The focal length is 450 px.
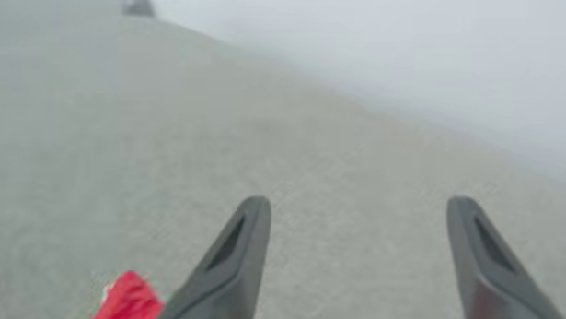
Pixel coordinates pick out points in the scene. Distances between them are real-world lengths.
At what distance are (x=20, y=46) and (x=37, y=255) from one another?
1.306ft

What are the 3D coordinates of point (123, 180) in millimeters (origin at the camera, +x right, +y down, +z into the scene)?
(-127, 17, 385)

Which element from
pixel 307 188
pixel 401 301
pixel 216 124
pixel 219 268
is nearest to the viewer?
pixel 219 268

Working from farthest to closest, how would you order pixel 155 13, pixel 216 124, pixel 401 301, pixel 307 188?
pixel 155 13 > pixel 216 124 > pixel 307 188 > pixel 401 301

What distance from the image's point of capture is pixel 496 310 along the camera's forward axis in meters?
0.072

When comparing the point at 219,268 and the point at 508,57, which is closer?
the point at 219,268

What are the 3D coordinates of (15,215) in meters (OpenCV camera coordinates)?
(-0.197, 0.042, 0.360)

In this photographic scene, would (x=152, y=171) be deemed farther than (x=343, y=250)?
Yes

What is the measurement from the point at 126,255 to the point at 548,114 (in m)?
0.469

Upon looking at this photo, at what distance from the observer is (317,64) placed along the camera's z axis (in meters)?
0.757

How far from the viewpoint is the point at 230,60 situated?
569 mm

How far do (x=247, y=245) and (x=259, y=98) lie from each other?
1.339ft

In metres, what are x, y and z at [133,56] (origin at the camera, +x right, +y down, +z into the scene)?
(-0.177, -0.124, 0.580)

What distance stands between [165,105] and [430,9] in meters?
0.338

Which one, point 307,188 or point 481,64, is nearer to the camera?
point 307,188

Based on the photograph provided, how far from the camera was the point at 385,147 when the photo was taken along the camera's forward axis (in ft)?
1.346

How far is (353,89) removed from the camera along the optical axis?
0.715 m

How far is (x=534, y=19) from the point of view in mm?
463

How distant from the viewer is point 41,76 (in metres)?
0.544

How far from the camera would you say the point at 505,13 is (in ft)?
1.589

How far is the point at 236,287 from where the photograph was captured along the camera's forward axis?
0.083m

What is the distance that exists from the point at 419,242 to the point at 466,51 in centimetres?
33.1

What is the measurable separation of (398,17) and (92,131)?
1.303ft
